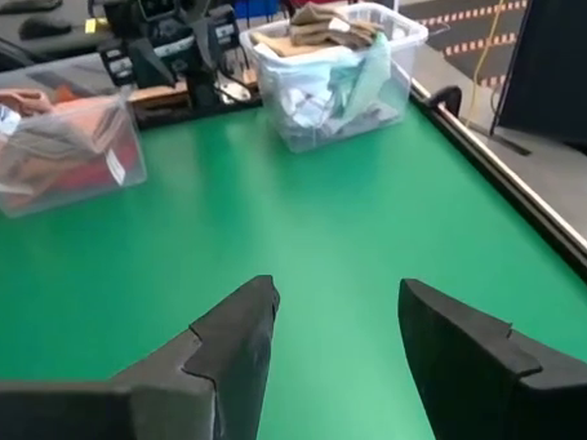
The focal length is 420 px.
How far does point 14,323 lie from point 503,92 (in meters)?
2.265

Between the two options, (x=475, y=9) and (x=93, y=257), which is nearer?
(x=93, y=257)

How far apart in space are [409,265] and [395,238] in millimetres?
46

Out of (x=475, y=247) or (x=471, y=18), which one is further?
(x=471, y=18)

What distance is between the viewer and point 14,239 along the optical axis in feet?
1.940

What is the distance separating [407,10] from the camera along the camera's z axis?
3745 millimetres

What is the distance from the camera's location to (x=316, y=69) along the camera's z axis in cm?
57.6

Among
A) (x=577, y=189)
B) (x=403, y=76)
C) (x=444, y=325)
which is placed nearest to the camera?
(x=444, y=325)

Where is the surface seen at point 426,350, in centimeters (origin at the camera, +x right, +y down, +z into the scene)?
(2.8, 2.7, 8.7)

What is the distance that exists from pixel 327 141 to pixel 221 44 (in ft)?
0.728

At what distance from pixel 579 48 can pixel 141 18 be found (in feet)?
6.409

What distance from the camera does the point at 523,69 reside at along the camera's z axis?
195.7 centimetres

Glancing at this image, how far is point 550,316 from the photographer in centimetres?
42.1

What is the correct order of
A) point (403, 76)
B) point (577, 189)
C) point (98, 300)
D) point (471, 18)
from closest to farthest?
point (98, 300) → point (403, 76) → point (577, 189) → point (471, 18)

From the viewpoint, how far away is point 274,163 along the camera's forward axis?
2.193 feet

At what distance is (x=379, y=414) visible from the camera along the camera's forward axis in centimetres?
36.8

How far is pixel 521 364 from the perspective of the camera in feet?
0.199

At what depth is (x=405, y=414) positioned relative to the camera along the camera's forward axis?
366 millimetres

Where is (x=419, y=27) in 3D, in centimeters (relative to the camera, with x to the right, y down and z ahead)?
(19.1, -29.1, 62.4)

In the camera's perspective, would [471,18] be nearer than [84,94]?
No

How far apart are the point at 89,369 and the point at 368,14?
0.682 metres

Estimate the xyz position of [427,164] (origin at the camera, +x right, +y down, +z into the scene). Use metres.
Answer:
(0.204, -0.084, 0.627)

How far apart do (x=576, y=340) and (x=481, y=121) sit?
2164 millimetres
